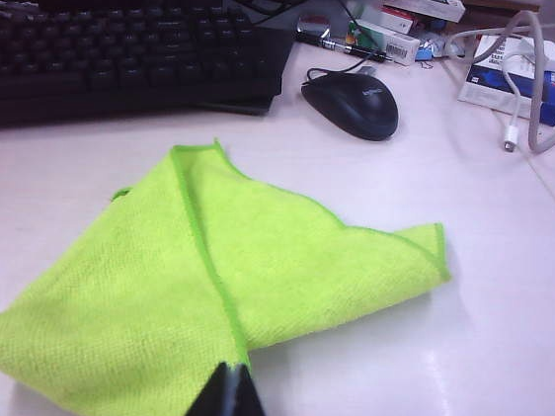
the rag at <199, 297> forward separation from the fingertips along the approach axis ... 3.9 inches.
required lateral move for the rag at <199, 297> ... Left.
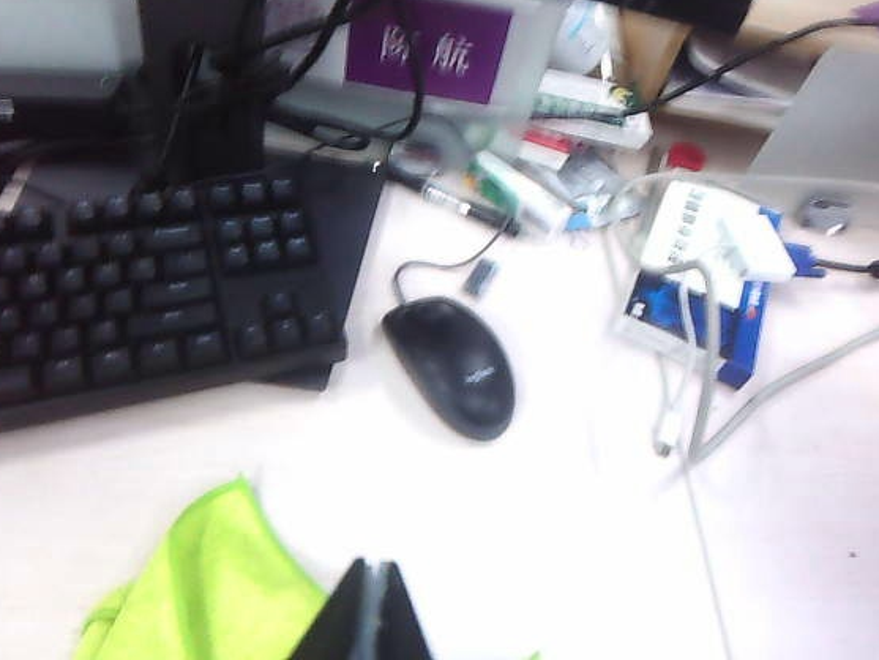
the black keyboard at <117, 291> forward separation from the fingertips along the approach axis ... 11.5 inches.
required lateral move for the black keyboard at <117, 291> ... Left.
